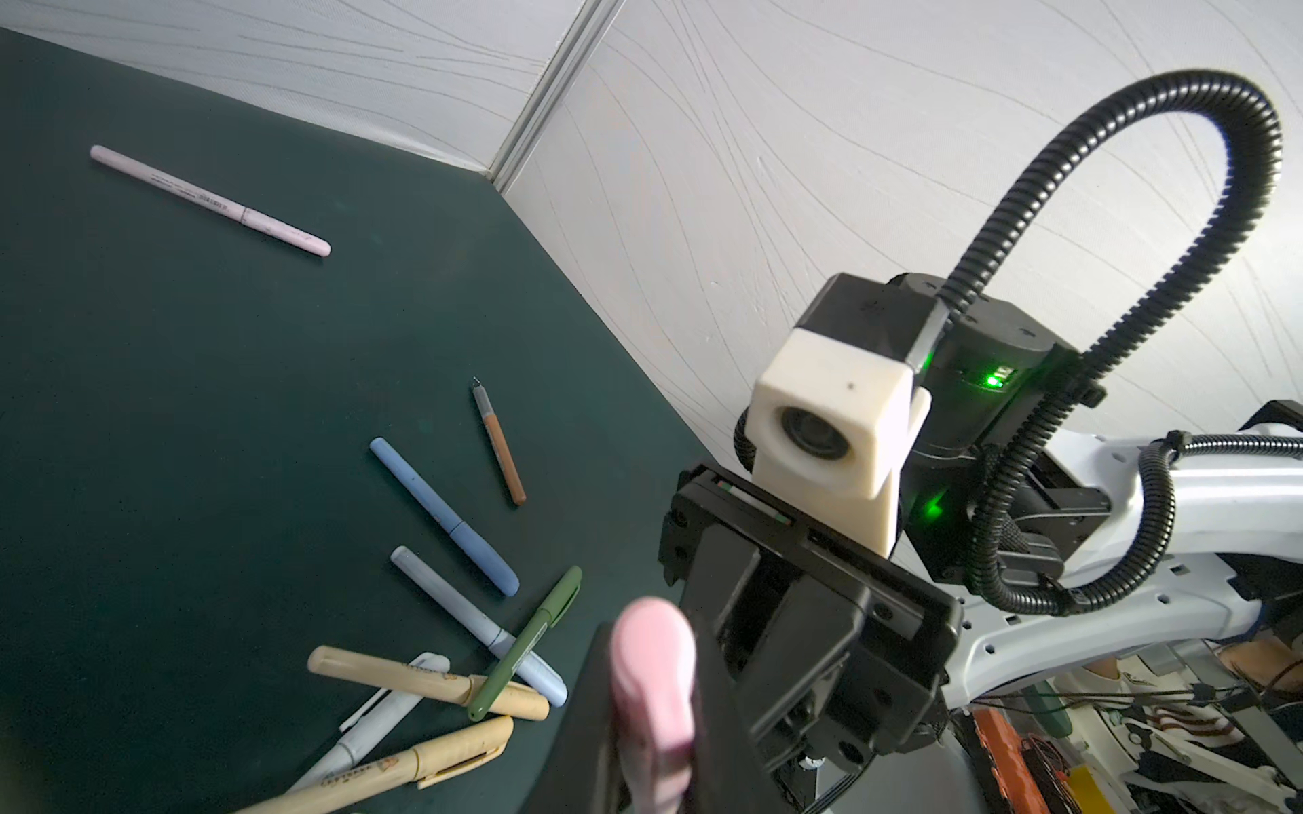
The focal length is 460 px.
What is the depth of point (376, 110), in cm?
56.8
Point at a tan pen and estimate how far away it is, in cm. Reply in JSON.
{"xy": [332, 663], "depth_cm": 20.6}
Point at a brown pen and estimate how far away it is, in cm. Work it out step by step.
Location: (477, 388)
Opposite edges: (474, 378), (521, 504)
Size in pixels = √((521 - 474)² + (504 - 378)²) = 134 px
Actual size ≈ 12.3 cm
Distance from the camera = focal length · actual size / size in pixels = 460 · 12.3 / 134 = 42.2 cm
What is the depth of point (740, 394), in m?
0.696
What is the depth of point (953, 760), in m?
0.065
